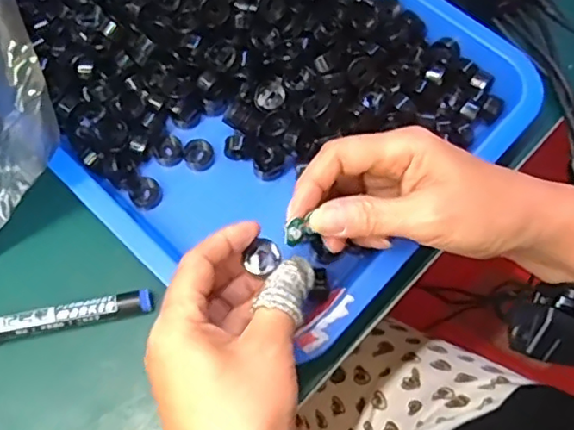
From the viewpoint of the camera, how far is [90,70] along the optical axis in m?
0.413

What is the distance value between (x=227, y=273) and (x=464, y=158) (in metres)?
0.142

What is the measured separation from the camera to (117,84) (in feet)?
1.343

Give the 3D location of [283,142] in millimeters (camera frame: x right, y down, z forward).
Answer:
(-3, -50, 401)

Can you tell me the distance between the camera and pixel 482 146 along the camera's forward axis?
17.29 inches

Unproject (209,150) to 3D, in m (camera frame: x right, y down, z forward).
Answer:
(-0.056, -0.047, 0.420)

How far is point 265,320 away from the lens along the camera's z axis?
0.281m

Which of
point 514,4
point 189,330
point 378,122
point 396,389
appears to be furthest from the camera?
point 396,389

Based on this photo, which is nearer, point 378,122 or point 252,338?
point 252,338

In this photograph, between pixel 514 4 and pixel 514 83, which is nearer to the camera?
pixel 514 83

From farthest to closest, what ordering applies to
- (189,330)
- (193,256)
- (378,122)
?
(378,122), (193,256), (189,330)

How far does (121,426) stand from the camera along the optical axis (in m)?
0.356

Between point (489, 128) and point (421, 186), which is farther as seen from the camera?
point (489, 128)

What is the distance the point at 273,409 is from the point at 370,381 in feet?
1.062

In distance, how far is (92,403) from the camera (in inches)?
14.21

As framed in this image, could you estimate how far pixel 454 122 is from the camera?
42.1 cm

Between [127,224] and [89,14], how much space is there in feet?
0.567

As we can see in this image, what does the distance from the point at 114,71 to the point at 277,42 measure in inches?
4.70

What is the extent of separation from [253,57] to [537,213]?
21.7 cm

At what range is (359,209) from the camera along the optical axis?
30.9cm

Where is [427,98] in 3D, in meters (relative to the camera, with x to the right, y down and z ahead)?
(0.102, -0.085, 0.426)

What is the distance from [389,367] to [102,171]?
322mm

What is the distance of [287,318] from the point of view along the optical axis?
288 mm
